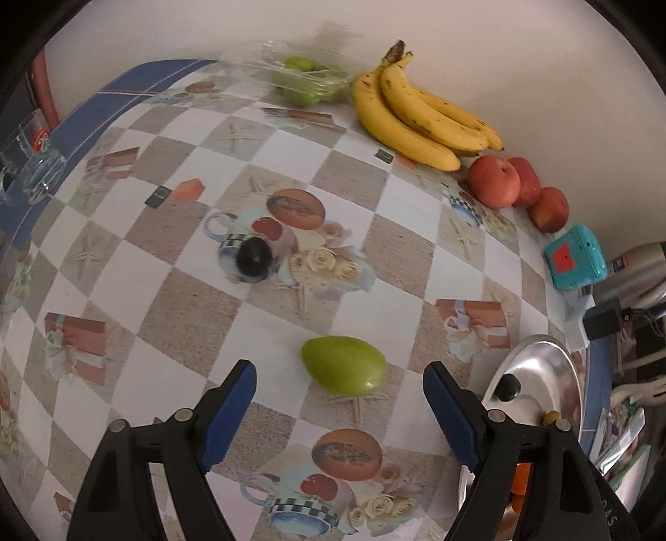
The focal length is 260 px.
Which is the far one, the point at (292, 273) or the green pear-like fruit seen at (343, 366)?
The point at (292, 273)
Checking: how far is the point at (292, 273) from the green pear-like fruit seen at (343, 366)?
83 millimetres
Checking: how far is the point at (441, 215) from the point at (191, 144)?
281 millimetres
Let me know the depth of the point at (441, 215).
249 millimetres
